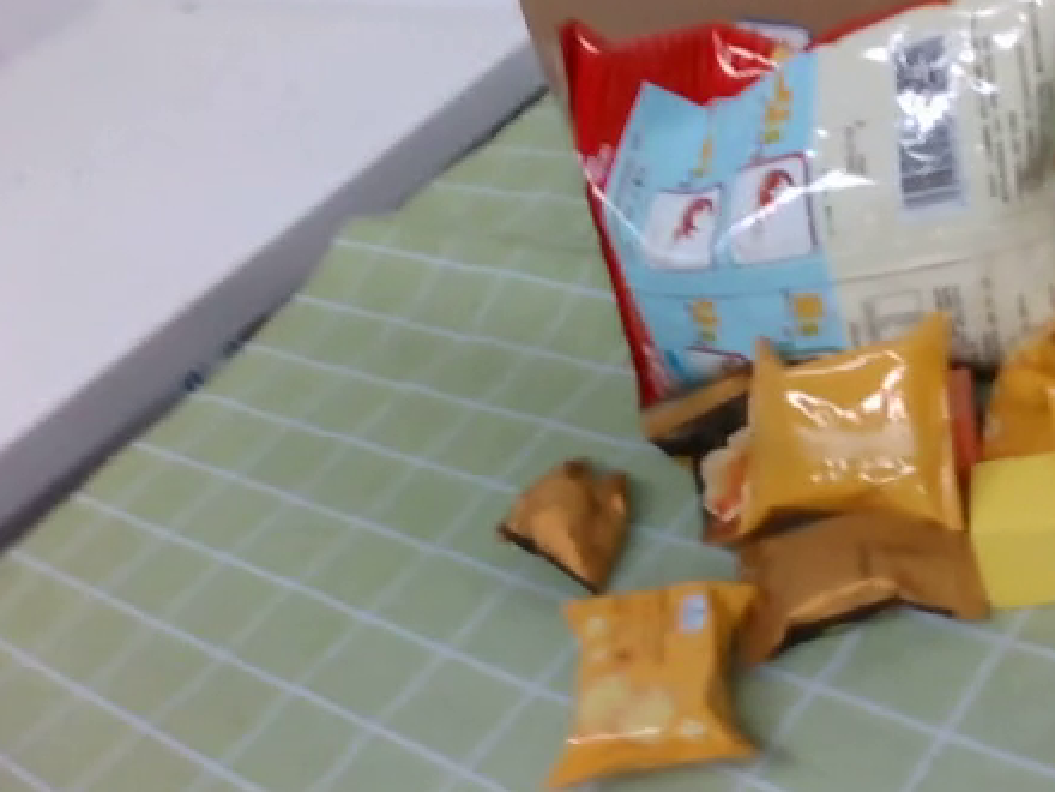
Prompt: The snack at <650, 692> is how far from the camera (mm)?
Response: 451 mm

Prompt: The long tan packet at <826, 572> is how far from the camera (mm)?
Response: 477 mm

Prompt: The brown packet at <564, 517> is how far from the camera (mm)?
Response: 524 mm

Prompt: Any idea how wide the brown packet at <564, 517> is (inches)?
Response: 1.6 in

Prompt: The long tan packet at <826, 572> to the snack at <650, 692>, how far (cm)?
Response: 7.3 cm

